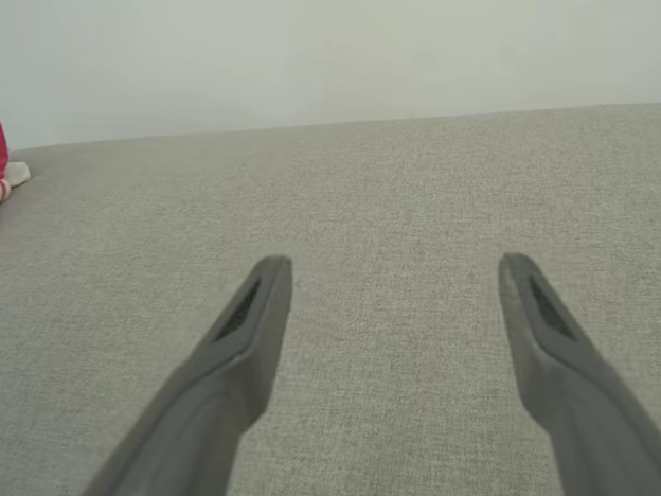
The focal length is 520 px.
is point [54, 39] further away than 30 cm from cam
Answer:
Yes.
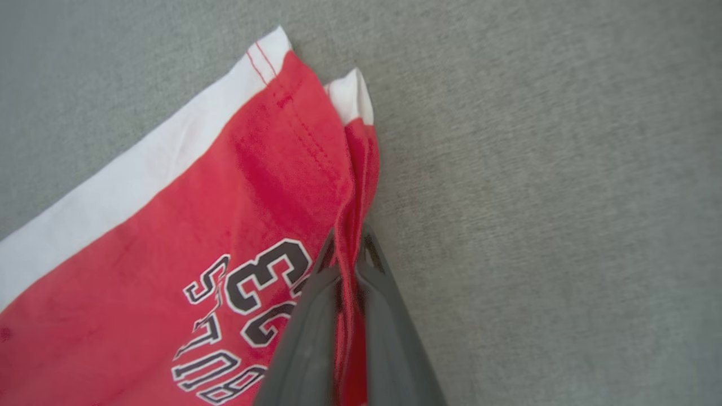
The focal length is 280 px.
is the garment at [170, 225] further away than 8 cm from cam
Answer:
Yes.
